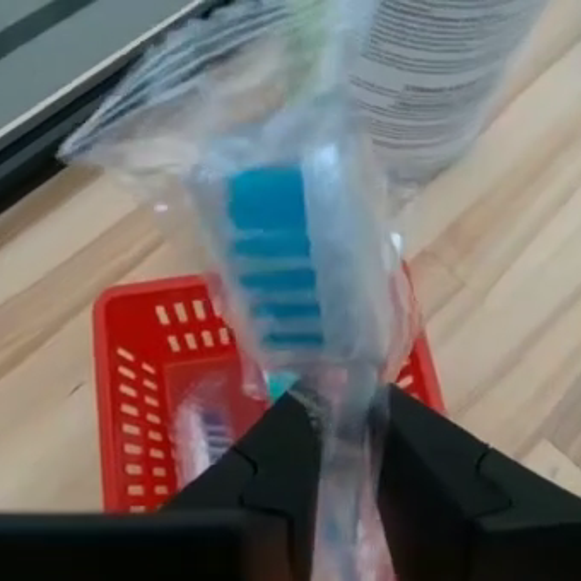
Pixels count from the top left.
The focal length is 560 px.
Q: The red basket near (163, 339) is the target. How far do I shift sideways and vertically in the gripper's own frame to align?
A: 6.3 centimeters to the left, 3.0 centimeters down
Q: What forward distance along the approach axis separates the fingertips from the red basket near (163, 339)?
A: about 10.7 centimeters
